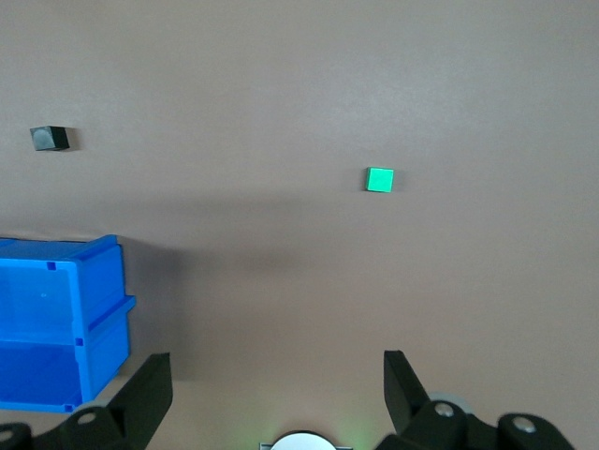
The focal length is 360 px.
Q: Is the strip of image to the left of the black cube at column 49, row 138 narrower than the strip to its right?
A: Yes
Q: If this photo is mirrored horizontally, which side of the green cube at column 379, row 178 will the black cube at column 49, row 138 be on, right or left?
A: Right
